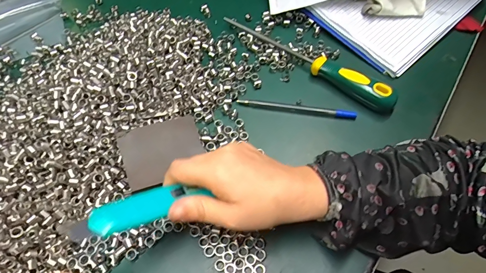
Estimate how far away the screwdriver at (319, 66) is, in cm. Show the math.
Opposite edges: (223, 18), (395, 105)
Physical size across the line of sight ≈ 24.2 cm
Apparent size = sqrt((395 - 223)^2 + (105 - 18)^2) = 193 px
Focal length ≈ 330 px
Depth = focal length * physical size / apparent size = 330 * 24.2 / 193 = 41.4 cm
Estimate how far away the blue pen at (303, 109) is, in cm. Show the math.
Opposite edges: (236, 102), (356, 116)
Physical size across the line of sight ≈ 14.6 cm
Apparent size = sqrt((356 - 236)^2 + (116 - 102)^2) = 121 px
Depth = focal length * physical size / apparent size = 330 * 14.6 / 121 = 39.8 cm
